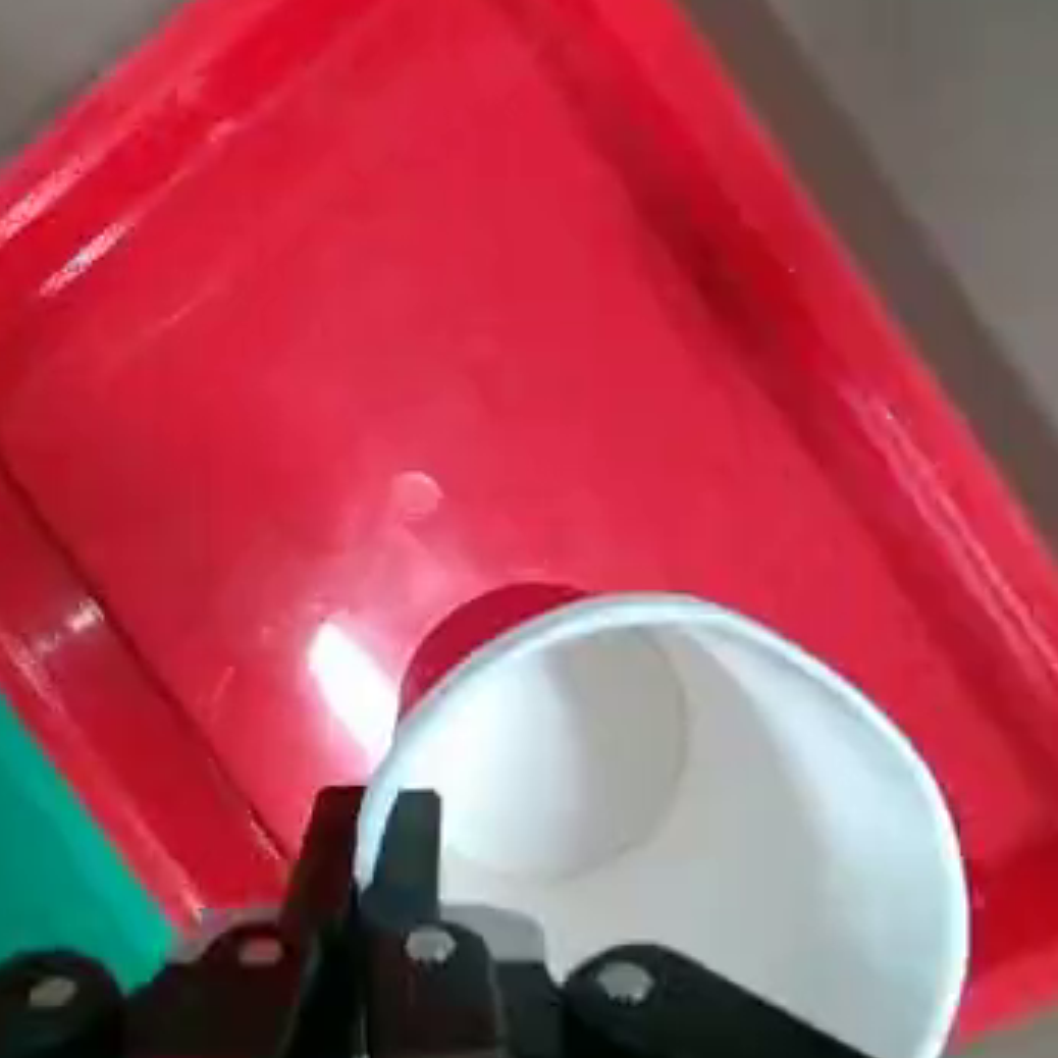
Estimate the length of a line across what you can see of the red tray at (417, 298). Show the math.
Actual size: about 23.1 cm
Edge pixels: (126, 848), (884, 315)
Apparent size = sqrt((884 - 126)^2 + (848 - 315)^2) = 927 px
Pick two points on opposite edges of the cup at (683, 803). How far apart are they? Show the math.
Actual size: about 7.3 cm
Edge pixels: (398, 723), (963, 882)
Apparent size = sqrt((963 - 398)^2 + (882 - 723)^2) = 587 px
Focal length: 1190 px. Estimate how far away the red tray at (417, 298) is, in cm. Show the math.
Distance = focal length * actual size / apparent size = 1190 * 23.1 / 927 = 29.7 cm
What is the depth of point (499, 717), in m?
0.199
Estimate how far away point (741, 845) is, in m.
0.182
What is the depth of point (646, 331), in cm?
30.3
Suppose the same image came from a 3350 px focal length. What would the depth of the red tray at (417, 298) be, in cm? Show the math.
Distance = focal length * actual size / apparent size = 3350 * 23.1 / 927 = 83.5 cm
